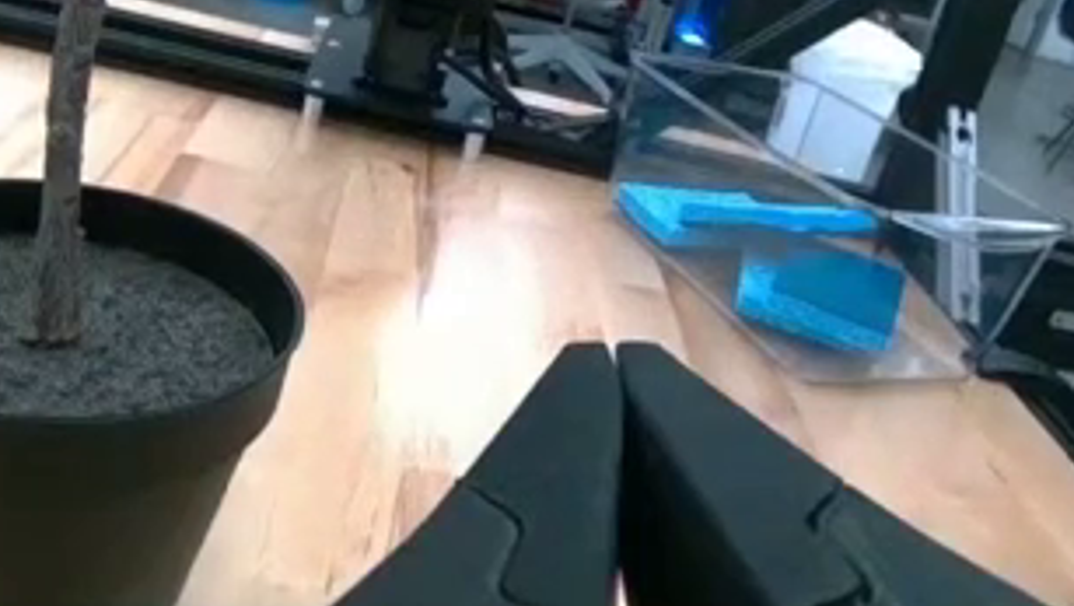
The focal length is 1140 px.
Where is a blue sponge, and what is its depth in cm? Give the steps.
Location: (823, 295)
Endpoints: (744, 276), (896, 314)
Size in pixels = sqrt((896 - 744)^2 + (314 - 276)^2) = 157 px
Real size: about 8.2 cm
Distance from the camera = focal length * real size / size in pixels = 1140 * 8.2 / 157 = 59.5 cm
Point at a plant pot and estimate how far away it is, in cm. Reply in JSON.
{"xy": [5, 513], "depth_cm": 23.5}
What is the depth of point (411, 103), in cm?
76.0
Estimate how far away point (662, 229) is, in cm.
68.0
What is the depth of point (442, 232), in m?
0.621
